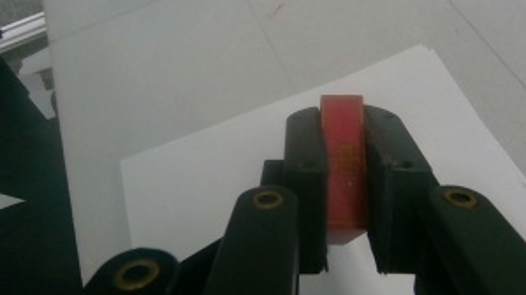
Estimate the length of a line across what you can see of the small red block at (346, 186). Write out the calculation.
Physical span ≈ 4.0 cm
Endpoints: (341, 96), (349, 240)
Apparent span = √((349 − 341)² + (240 − 96)²) = 144 px
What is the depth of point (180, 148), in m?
0.168
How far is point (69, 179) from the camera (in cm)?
16.5
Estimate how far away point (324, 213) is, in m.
0.079
